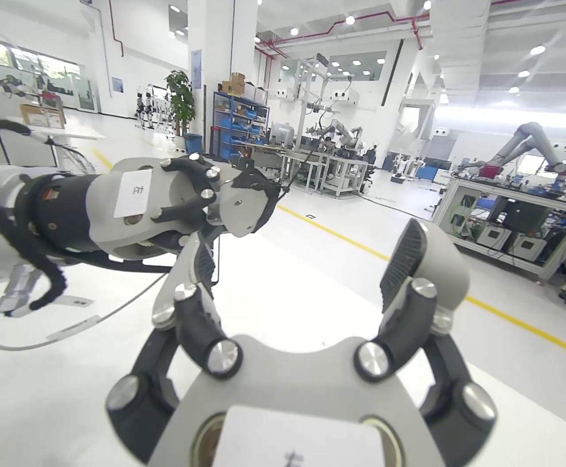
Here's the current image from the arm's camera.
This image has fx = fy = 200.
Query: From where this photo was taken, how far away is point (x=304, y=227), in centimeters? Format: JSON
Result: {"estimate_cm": 247}
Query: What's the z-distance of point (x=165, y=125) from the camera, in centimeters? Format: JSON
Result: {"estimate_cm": 504}
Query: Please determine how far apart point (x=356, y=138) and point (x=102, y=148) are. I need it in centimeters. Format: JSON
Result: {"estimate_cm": 451}
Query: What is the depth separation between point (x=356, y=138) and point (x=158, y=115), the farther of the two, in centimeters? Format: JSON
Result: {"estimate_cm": 114}
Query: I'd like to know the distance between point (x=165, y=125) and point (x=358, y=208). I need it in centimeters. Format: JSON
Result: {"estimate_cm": 521}
